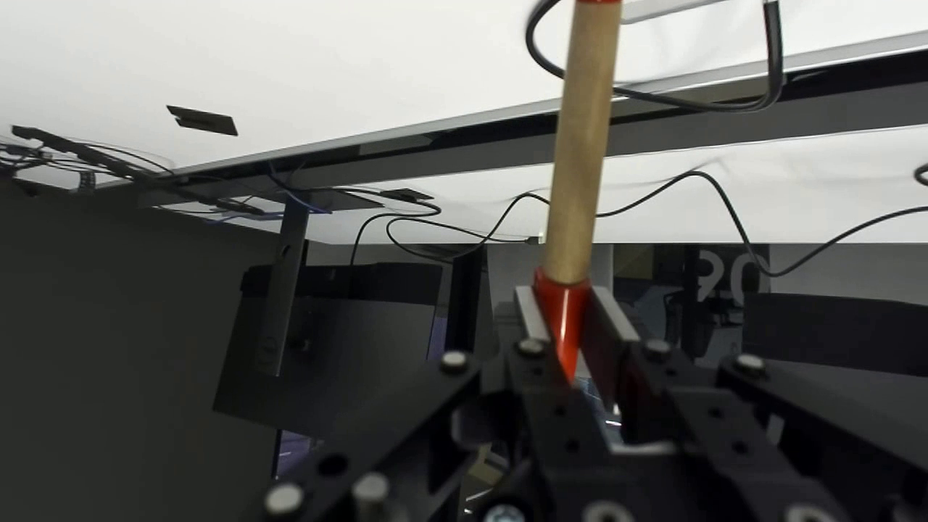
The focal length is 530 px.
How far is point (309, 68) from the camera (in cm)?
52.0
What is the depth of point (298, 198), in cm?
105.1
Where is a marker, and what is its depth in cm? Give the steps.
Position in the image: (583, 146)
Edges: (552, 185), (599, 191)
Apparent size = sqrt((599 - 552)**2 + (191 - 185)**2) = 47 px
Actual size ~ 1.4 cm
Distance from the camera = focal length * actual size / apparent size = 530 * 1.4 / 47 = 15.8 cm
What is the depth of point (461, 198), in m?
0.99
